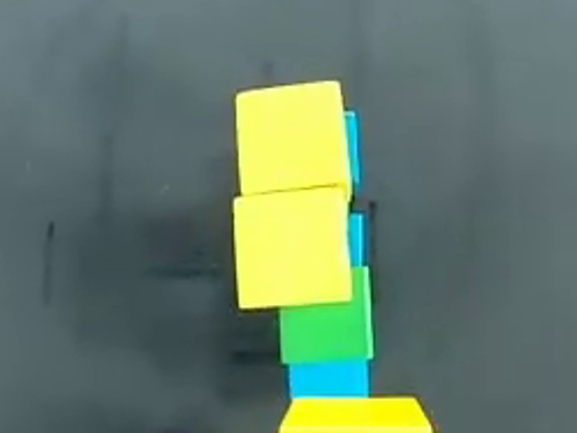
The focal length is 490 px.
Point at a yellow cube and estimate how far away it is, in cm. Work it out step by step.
Position in the image: (293, 260)
Edges: (234, 252), (345, 244)
Apparent size = √((345 - 234)² + (252 - 244)²) = 111 px
True size ≈ 3.0 cm
Distance = focal length × true size / apparent size = 490 × 3.0 / 111 = 13.2 cm
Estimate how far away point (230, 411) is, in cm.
21.3
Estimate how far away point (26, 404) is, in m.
0.212
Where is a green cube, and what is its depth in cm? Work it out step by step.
Position in the image: (318, 332)
Edges: (281, 317), (369, 313)
Apparent size = √((369 - 281)² + (317 - 313)²) = 88 px
True size ≈ 2.8 cm
Distance = focal length × true size / apparent size = 490 × 2.8 / 88 = 15.6 cm
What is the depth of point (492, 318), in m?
0.216
